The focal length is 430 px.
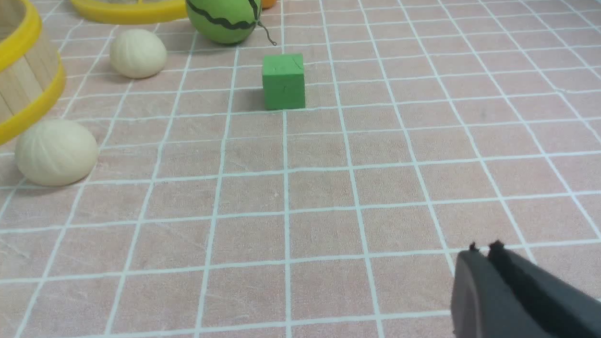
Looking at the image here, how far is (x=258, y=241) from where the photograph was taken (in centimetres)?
28.3

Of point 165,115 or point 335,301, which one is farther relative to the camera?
point 165,115

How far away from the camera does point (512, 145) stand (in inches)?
13.31

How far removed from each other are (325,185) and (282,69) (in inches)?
4.56

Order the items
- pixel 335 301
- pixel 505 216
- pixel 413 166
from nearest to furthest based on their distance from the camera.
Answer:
pixel 335 301 < pixel 505 216 < pixel 413 166

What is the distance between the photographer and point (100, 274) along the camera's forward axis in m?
0.273

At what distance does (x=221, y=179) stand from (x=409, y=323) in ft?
0.557

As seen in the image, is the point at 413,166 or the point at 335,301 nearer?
the point at 335,301

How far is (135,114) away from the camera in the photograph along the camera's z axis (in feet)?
1.315

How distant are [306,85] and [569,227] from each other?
251 mm

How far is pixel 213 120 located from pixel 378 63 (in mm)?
177

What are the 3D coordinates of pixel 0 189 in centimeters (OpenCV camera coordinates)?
(-22.6, 1.6, 33.5)

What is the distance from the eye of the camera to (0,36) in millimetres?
460

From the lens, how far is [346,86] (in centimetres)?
41.3

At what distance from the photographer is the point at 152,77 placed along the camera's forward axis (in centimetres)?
44.8

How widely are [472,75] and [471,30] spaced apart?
0.311 feet

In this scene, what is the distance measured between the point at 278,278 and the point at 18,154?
0.211 meters

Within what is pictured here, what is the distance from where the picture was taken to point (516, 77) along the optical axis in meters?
0.408

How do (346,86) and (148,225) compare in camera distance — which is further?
(346,86)

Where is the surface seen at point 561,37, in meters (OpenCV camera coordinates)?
(0.276, -0.139, 0.459)

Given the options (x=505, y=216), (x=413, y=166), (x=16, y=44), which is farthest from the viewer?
(x=16, y=44)

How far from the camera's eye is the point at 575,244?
26.7cm

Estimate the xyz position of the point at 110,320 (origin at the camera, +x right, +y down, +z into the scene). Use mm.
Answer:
(-107, 86, 249)
